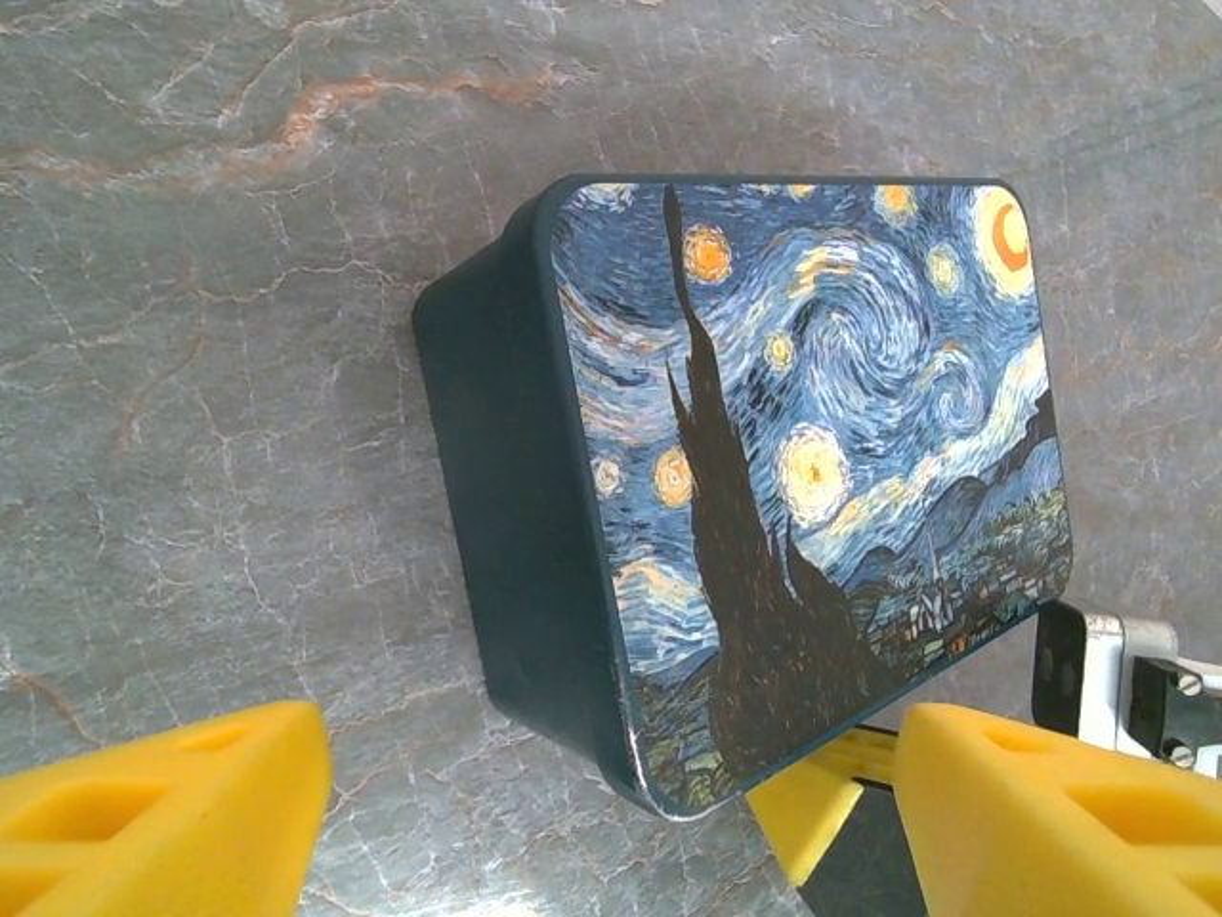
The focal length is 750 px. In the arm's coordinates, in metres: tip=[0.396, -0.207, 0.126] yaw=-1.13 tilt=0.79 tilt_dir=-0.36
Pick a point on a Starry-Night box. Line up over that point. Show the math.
Starry-Night box: pixel (745, 421)
Where the gripper would land: (349, 629)
Error right in the picture ≈ 0.062 m
Error up in the picture ≈ 0.046 m
Picture right, in the arm's axes = (cos(yaw), sin(yaw)) = (cos(-1.13), sin(-1.13)) = (0.427, -0.904)
Picture up, in the arm's axes = (-sin(yaw), cos(yaw)) = (0.904, 0.427)
Move = error right × picture right + error up × picture up = 0.062 × (0.427, -0.904) + 0.046 × (0.904, 0.427) = (0.068, -0.036) m
Target = tip + move = (0.396, -0.207) + (0.068, -0.036) = (0.464, -0.243) m
Distance to move = √(0.068² + (-0.036)²) = 0.077 m
Lined up to begin with (within 0.02 m)? 0.077 ≥ 0.02, so no
